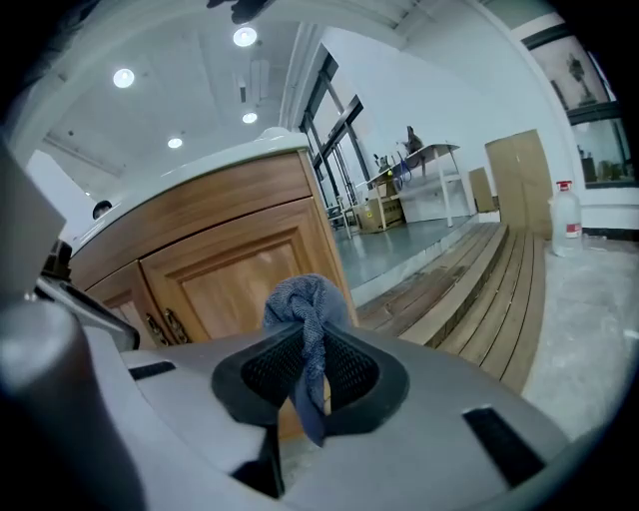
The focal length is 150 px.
**Question:** I'm trying to figure out how much farther back the spot at (332, 170) is than the spot at (346, 161). Any idea? No need to be exact.
**Answer:** In this image, the spot at (332, 170) is behind the spot at (346, 161) by roughly 0.8 m.

**Question:** How far away does the spot at (253, 130) sit from the point where this was shot? No need to be exact.
**Answer:** The image puts the spot at (253, 130) at a depth of 4.8 m.

**Question:** Which is nearer to us in this shot, the spot at (353, 190) or the spot at (420, 284)?
**Answer:** Comparing the spot at (353, 190) and the spot at (420, 284), the smaller distance from the camera belongs to the spot at (420, 284).

**Question:** Check whether the distance from the camera to the spot at (196, 148) is below 1.9 m.
**Answer:** No

**Question:** From this vantage point, how far off is the spot at (411, 186)? No need to be exact.
**Answer:** Seen from the camera, the spot at (411, 186) lies at a depth of 1.7 m.

